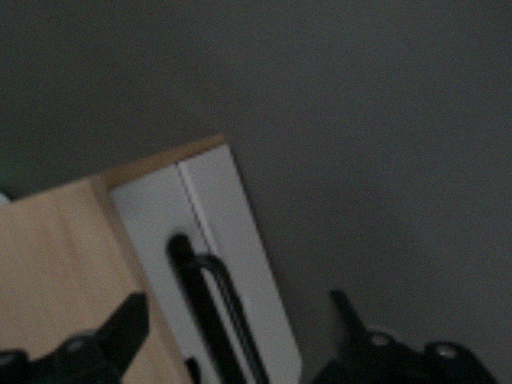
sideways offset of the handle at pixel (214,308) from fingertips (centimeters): left 2.9
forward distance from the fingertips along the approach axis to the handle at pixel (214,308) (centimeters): 10.1
